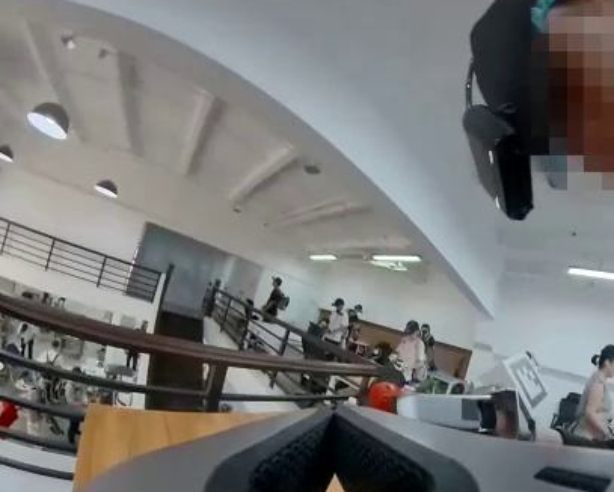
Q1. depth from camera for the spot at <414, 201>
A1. Relative to the camera, the spot at <414, 201> sits at a depth of 162.3cm.

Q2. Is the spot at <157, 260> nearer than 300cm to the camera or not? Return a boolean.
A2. false

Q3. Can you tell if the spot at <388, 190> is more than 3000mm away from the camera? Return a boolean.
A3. false

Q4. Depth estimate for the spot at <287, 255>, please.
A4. The spot at <287, 255> sits 703.9cm from the camera.

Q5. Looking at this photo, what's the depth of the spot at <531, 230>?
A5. Along the camera's viewing axis, the spot at <531, 230> is 249.4cm out.

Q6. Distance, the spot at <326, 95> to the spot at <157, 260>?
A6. The distance of the spot at <326, 95> from the spot at <157, 260> is about 579.7cm.

